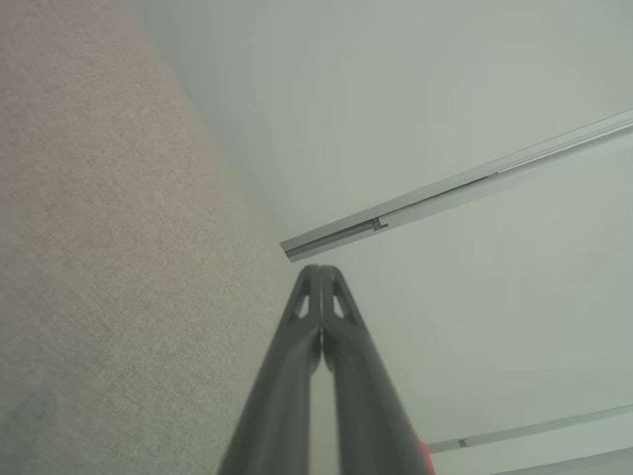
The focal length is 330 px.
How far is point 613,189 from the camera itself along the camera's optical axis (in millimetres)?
693

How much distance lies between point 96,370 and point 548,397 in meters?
1.364

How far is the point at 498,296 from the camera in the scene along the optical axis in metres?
0.852

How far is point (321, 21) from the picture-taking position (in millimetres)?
565

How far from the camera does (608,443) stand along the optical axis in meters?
1.176

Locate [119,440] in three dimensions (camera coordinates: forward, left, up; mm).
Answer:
(158, 98, -101)

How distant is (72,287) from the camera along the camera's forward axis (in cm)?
16.5

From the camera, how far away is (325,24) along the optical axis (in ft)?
1.861

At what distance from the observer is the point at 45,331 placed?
0.481ft

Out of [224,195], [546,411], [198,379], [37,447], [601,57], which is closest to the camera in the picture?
[37,447]

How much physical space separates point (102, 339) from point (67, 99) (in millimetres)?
153

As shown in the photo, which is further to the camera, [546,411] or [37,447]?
[546,411]

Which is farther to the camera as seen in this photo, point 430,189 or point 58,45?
point 430,189

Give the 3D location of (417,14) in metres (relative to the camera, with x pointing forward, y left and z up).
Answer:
(0.554, -0.172, 0.379)

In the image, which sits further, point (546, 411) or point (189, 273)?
point (546, 411)

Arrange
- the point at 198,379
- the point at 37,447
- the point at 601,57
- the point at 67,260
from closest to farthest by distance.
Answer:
1. the point at 37,447
2. the point at 67,260
3. the point at 198,379
4. the point at 601,57

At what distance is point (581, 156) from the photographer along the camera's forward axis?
64.5 centimetres

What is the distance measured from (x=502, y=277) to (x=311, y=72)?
0.670 metres

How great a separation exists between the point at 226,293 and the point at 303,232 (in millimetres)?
495

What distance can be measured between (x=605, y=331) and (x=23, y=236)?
1.271 meters

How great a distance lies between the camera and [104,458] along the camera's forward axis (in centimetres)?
14.9

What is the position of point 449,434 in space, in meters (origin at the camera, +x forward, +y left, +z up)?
(1.169, -0.501, -0.739)

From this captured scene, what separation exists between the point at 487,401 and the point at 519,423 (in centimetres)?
20.9
